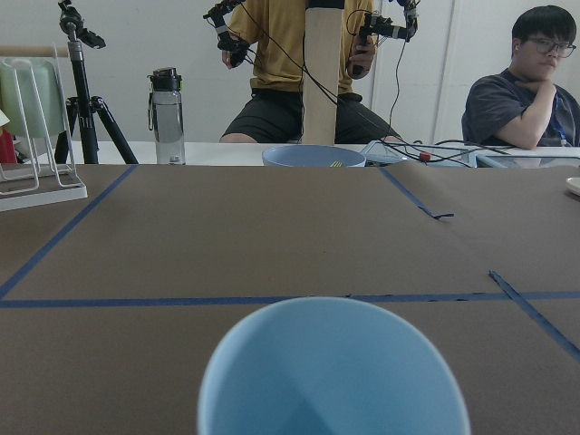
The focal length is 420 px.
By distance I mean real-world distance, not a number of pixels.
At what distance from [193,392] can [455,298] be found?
0.700ft

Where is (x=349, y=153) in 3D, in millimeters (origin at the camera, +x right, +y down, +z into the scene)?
(119, -134, 855)

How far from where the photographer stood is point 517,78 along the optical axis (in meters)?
1.579

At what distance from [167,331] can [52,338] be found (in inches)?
2.89

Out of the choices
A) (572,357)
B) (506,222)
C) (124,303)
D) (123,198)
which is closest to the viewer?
(572,357)

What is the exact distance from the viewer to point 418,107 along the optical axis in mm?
2609

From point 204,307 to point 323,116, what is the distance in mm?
1027

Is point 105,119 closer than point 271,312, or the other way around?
point 271,312

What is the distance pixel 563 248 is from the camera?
0.429 meters

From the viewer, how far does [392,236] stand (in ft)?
1.455

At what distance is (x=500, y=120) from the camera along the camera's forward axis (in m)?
1.438

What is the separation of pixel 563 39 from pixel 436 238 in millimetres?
1447

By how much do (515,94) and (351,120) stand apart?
59.0 centimetres

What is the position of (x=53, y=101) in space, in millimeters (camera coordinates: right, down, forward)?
(-292, -146, 520)

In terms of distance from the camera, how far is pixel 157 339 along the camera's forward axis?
0.912 ft

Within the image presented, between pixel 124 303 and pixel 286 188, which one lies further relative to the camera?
pixel 286 188

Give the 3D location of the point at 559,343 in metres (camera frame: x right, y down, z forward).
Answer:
(0.184, 0.084, 0.286)

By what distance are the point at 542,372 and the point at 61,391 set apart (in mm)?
284

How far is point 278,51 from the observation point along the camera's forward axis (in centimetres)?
162.7

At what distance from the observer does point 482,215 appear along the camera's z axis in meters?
0.511

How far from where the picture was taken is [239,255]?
1.297ft

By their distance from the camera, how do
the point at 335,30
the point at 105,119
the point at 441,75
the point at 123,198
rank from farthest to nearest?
the point at 441,75 > the point at 335,30 > the point at 105,119 > the point at 123,198

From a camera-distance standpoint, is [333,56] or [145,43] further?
[145,43]
